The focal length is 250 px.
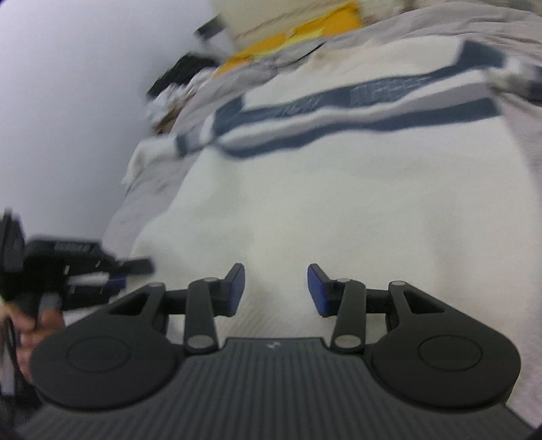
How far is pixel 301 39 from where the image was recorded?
0.68m

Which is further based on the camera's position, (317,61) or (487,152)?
(317,61)

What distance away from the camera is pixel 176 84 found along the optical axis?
1.12 metres

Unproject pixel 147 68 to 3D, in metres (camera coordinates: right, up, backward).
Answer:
(-0.683, 0.757, -1.051)

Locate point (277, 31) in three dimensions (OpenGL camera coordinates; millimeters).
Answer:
(7, 819, -932)

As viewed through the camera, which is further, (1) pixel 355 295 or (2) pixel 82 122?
(2) pixel 82 122

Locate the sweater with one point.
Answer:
(338, 202)

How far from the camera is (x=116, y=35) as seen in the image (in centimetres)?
85.0

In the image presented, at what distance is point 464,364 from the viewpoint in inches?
1.53

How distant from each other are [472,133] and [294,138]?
8.68 inches

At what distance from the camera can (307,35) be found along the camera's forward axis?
69.9cm

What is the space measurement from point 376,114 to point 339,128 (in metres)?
0.05

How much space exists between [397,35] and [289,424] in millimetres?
706

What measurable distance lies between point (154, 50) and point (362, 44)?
1149 mm

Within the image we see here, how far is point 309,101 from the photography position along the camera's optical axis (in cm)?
40.5

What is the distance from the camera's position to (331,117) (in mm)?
325

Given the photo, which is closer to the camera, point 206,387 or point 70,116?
point 206,387

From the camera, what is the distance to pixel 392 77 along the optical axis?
332 mm
